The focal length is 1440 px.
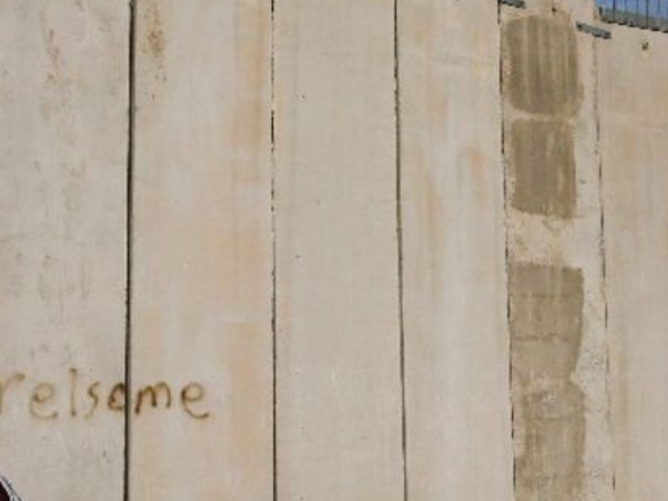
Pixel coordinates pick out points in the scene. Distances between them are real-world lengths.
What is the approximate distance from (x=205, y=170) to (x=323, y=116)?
1.04m

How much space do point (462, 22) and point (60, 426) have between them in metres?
4.36

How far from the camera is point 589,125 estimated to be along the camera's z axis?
11498mm

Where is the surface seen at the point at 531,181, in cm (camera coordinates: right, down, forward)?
(153, -53, 1103)

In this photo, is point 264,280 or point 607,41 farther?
point 607,41

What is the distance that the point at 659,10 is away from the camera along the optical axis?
40.8 ft

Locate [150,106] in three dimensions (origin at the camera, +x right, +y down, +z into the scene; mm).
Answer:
(-1154, -915, 9242)

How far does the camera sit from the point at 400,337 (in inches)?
398

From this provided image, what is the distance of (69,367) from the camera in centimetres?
872

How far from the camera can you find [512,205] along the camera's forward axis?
1088 centimetres

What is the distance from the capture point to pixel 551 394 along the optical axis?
10846mm

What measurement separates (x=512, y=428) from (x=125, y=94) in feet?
12.3

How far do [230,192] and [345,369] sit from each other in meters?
1.44

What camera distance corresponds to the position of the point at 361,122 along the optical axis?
1017 cm

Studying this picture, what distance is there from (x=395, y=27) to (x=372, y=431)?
2929 mm

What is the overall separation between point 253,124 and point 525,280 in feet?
8.39

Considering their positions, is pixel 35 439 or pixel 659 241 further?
pixel 659 241

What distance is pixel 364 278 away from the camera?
9.99 m

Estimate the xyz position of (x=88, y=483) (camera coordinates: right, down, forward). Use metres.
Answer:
(-1.43, 1.36, 8.69)

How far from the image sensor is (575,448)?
10900 millimetres

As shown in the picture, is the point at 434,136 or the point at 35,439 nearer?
the point at 35,439
